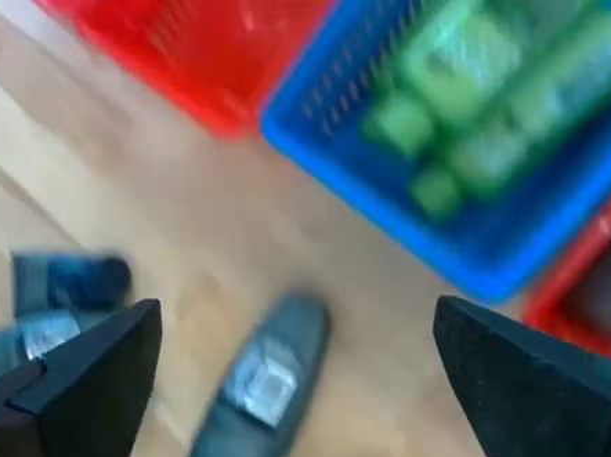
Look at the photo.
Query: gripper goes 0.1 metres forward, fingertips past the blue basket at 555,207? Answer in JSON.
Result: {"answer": true}
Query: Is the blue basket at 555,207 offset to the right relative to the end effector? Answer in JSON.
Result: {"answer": true}
